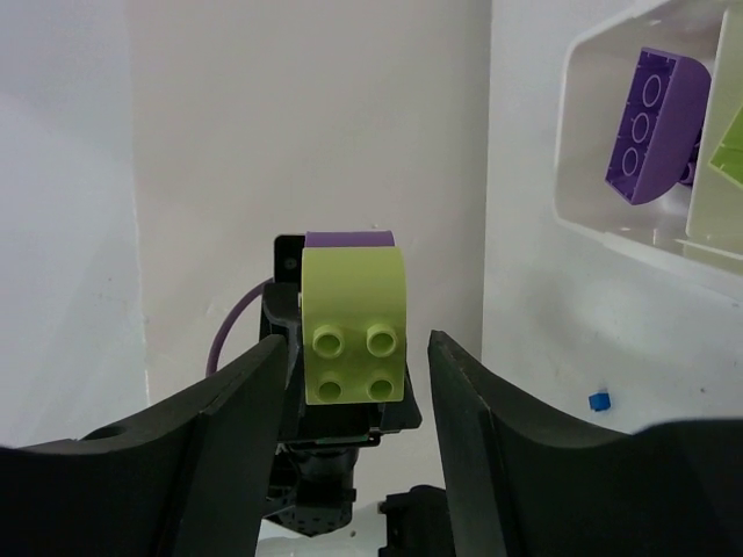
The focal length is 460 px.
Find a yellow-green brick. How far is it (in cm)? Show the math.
Location: (354, 312)
Edge pixels: (354, 247), (354, 403)
Apparent span = 403 - 247 = 156 px
True span ≈ 5.1 cm
Distance from the camera = focal length × true span / apparent span = 460 × 5.1 / 156 = 15.0 cm
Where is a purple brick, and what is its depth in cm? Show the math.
Location: (669, 89)
Edge pixels: (642, 202), (682, 56)
Apparent span = √((682 - 642)² + (202 - 56)²) = 151 px
True span ≈ 6.0 cm
Distance from the camera = focal length × true span / apparent span = 460 × 6.0 / 151 = 18.3 cm
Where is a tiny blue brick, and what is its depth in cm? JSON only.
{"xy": [599, 400], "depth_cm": 32.1}
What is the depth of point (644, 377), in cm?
27.5
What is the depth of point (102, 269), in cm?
73.6
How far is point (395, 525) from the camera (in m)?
0.46
